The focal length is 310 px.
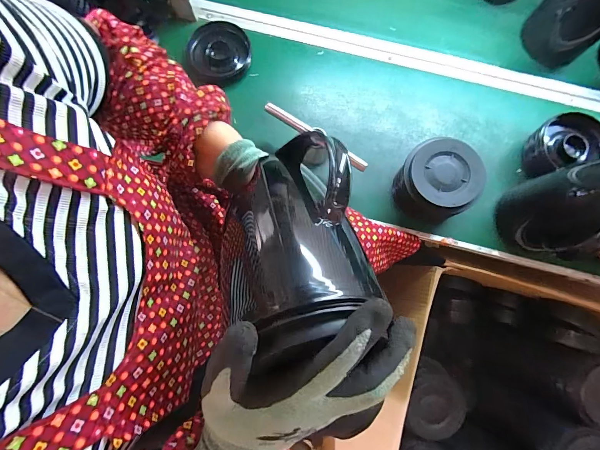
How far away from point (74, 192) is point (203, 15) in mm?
577

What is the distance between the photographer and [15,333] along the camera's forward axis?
0.645ft

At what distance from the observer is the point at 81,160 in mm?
231

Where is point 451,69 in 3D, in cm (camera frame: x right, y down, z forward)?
(30.5, -31.5, 62.0)

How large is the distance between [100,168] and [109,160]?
0.036 feet

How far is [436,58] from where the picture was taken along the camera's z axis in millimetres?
621

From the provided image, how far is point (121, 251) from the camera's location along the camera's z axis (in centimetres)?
25.2

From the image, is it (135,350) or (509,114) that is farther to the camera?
(509,114)

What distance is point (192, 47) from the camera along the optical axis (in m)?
0.590

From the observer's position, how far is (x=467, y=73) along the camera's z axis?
0.617 m

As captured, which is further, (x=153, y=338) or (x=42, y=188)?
(x=153, y=338)

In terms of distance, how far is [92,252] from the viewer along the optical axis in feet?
0.778

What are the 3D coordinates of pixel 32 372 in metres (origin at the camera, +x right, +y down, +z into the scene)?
(-0.165, 0.091, 0.190)

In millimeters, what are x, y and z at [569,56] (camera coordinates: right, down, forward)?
(549, -343, 625)

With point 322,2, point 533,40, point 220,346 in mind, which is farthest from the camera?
point 322,2

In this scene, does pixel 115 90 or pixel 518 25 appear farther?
pixel 518 25

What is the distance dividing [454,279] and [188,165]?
65.0 centimetres

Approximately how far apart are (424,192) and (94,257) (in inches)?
17.13

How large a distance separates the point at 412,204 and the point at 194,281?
1.414 ft

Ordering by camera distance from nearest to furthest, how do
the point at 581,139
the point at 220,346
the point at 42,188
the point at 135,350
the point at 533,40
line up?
the point at 220,346
the point at 42,188
the point at 135,350
the point at 581,139
the point at 533,40

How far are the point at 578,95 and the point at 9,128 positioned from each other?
88.9cm

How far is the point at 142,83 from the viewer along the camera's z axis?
332 millimetres

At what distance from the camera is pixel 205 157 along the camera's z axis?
34.6 cm
